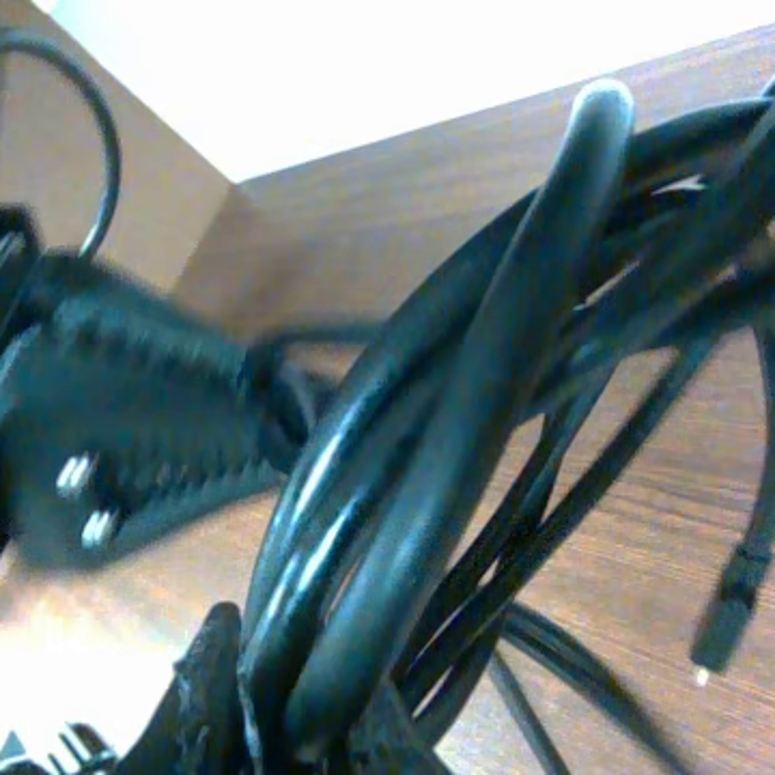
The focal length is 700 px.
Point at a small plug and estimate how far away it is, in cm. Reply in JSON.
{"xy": [728, 612], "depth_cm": 35.0}
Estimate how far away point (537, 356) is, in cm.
6.7
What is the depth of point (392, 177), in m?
0.810
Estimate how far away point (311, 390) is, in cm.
16.6
